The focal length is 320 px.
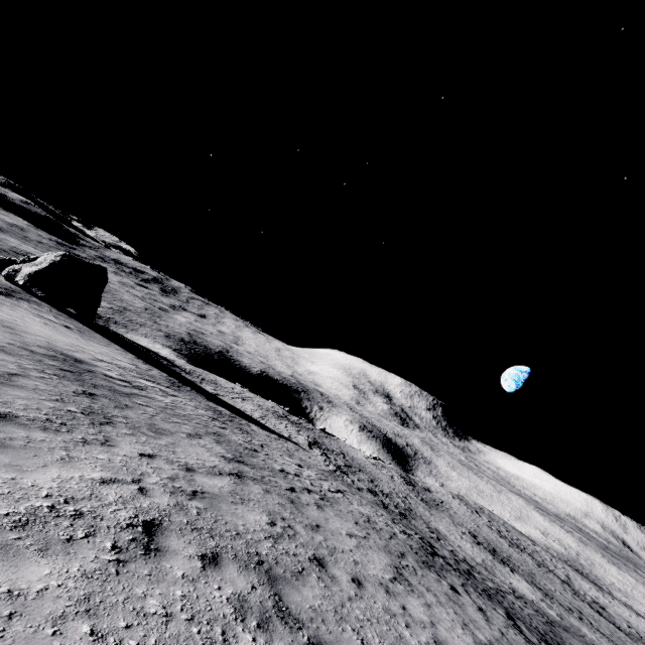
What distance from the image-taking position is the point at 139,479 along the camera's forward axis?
253 inches

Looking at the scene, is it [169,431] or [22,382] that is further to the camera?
[169,431]

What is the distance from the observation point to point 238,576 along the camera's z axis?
487 centimetres

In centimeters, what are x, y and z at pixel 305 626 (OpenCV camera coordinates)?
(-24, 434, 461)

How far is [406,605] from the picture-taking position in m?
7.59

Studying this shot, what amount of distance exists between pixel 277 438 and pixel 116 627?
30176 millimetres

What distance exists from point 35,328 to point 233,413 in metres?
17.8

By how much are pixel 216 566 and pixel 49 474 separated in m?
2.94

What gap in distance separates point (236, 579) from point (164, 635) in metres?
1.78

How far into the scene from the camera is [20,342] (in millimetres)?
13258

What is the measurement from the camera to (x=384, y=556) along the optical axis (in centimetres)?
1070

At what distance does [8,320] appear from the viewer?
16.3m

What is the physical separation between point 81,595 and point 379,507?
86.8 feet

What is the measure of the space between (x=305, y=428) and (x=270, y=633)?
47764 millimetres

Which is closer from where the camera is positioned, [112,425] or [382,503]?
[112,425]

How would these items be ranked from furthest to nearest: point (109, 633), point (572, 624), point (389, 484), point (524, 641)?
1. point (389, 484)
2. point (572, 624)
3. point (524, 641)
4. point (109, 633)

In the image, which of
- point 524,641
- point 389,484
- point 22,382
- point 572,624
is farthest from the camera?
point 389,484

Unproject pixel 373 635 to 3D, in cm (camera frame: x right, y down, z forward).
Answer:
(85, 522, 538)

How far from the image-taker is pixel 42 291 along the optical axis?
1229 inches

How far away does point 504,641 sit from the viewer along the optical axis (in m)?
9.20

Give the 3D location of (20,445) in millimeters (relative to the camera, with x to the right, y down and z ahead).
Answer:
(-5096, 2085, 5445)

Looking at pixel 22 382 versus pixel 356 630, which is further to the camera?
pixel 22 382

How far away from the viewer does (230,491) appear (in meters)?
8.48
